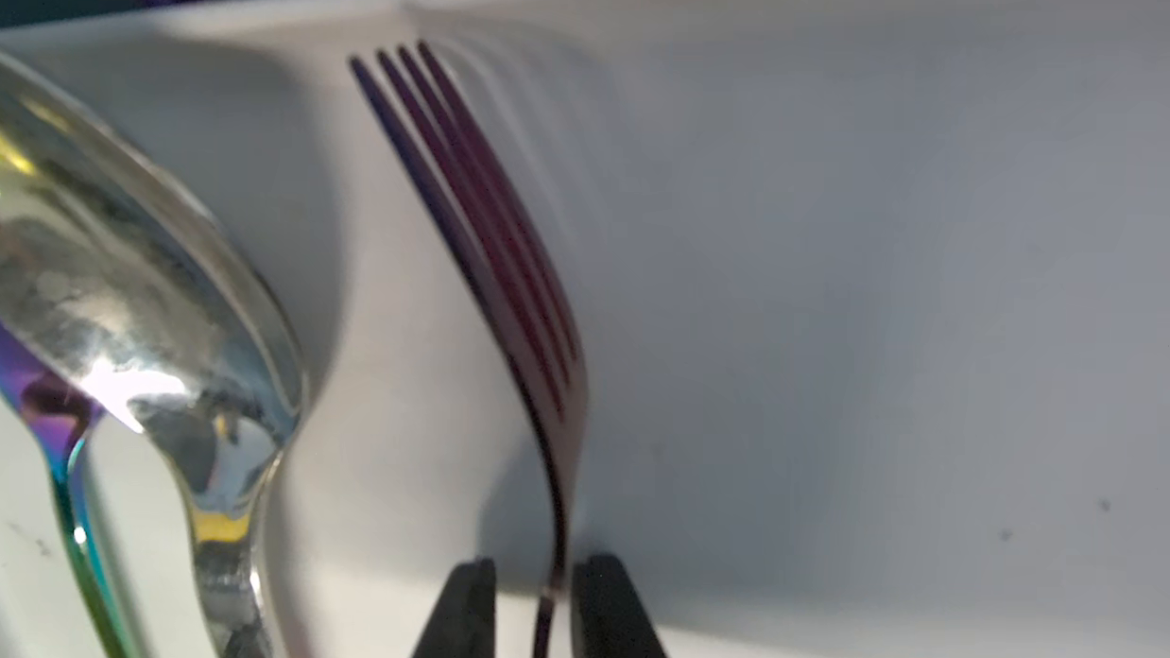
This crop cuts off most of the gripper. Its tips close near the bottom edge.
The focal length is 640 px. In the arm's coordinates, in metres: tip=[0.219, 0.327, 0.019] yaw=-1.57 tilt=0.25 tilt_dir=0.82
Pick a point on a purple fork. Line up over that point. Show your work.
Purple fork: pixel (455, 170)
Spot straight below the gripper: (526, 599)
Gap right in the picture ≈ -0.008 m
Gap up in the picture ≈ 0.064 m
Picture right, in the arm's axes = (cos(yaw), sin(yaw)) = (cos(-1.57), sin(-1.57)) = (0.001, -1.000)
Picture up, in the arm's axes = (-sin(yaw), cos(yaw)) = (1.000, 0.001)
Move = gap right · picture right + gap up · picture up = -0.008 · (0.001, -1.000) + 0.064 · (1.000, 0.001) = (0.064, 0.008) m
Target = tip + move = (0.219, 0.327) + (0.064, 0.008) = (0.283, 0.335) m
Distance to move = √(0.064² + 0.008²) = 0.064 m
Lined up before the move (within 0.02 m)? 0.064 ≥ 0.02, so no
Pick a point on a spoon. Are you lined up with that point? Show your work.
Spoon: pixel (90, 253)
Spot straight below the gripper: (526, 599)
Gap right in the picture ≈ -0.047 m
Gap up in the picture ≈ 0.056 m
Picture right, in the arm's axes = (cos(yaw), sin(yaw)) = (cos(-1.57), sin(-1.57)) = (0.001, -1.000)
Picture up, in the arm's axes = (-sin(yaw), cos(yaw)) = (1.000, 0.001)
Move = gap right · picture right + gap up · picture up = -0.047 · (0.001, -1.000) + 0.056 · (1.000, 0.001) = (0.056, 0.047) m
Target = tip + move = (0.219, 0.327) + (0.056, 0.047) = (0.275, 0.374) m
Distance to move = √(0.056² + 0.047²) = 0.073 m
Lined up (within 0.02 m)? 0.073 ≥ 0.02, so no
